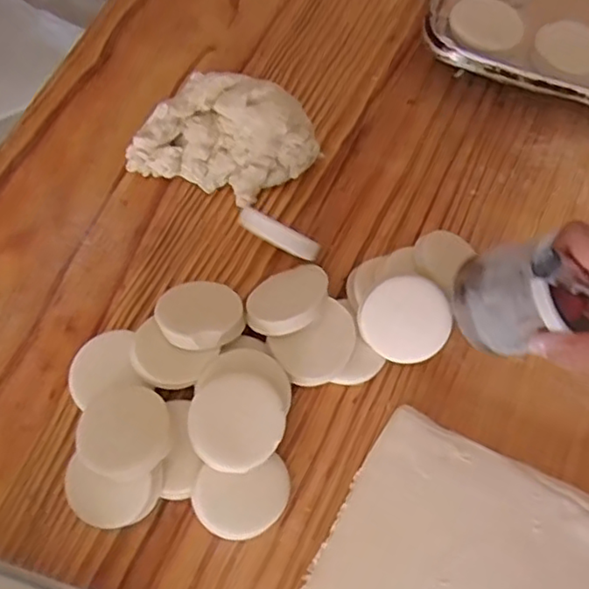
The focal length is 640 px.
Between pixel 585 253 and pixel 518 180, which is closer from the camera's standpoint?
pixel 585 253

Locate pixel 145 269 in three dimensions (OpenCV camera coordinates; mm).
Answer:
(-134, -23, 577)

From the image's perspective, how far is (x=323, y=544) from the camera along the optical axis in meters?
0.489

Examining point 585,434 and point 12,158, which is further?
point 12,158

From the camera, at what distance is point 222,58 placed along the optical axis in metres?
0.657

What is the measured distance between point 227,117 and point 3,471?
356mm

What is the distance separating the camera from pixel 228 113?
0.584 m

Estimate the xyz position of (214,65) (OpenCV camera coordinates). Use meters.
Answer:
(-0.081, -0.233, 0.654)

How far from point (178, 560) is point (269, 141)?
362 millimetres

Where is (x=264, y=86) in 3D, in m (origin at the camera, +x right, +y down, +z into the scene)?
(-0.027, -0.189, 0.582)

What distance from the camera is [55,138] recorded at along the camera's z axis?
0.606 m

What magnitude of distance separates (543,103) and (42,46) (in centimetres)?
117.1

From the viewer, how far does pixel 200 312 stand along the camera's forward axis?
21.23 inches

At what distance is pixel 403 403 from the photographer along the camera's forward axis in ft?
1.781

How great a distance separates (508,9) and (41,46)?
1.130 meters

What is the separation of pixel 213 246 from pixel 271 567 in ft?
0.900

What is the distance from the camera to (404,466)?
508 mm

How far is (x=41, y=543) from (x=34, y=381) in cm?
13.1

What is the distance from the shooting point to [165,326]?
51.9cm

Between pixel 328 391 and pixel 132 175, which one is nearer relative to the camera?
pixel 328 391

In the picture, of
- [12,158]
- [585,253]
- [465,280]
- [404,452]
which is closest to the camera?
[585,253]

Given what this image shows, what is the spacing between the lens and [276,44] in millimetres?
667

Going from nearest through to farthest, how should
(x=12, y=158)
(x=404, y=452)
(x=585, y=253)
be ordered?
(x=585, y=253) → (x=404, y=452) → (x=12, y=158)
